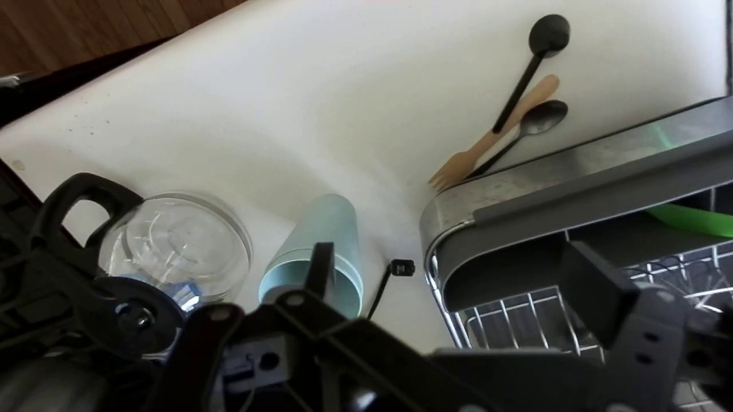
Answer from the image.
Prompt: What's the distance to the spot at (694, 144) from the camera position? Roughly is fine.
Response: 12 inches, roughly.

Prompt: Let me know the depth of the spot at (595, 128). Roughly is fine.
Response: About 16 inches.

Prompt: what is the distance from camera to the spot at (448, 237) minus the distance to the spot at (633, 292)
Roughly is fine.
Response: 9 inches behind.

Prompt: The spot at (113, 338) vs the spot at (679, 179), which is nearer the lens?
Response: The closer one is the spot at (679, 179).

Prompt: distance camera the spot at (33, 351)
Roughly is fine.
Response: Looks like 25 inches.

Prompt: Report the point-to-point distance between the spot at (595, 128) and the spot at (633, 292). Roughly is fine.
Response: roughly 13 inches

